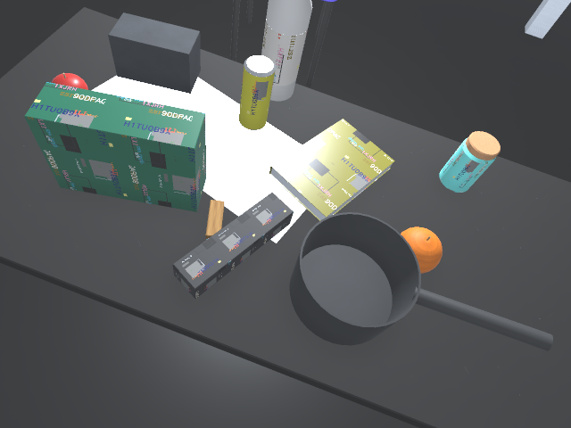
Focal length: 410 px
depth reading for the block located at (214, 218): 0.656 metres
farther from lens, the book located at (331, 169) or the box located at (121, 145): The book
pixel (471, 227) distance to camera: 0.748 metres
